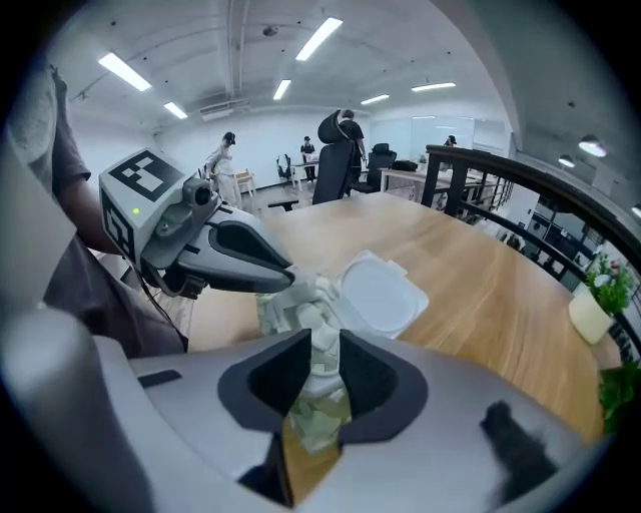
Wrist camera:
depth at the surface at (255,338):
18 cm
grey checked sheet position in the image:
not in this picture
the open lid depth value:
14 cm
the surface at (387,184) depth estimate:
190 cm
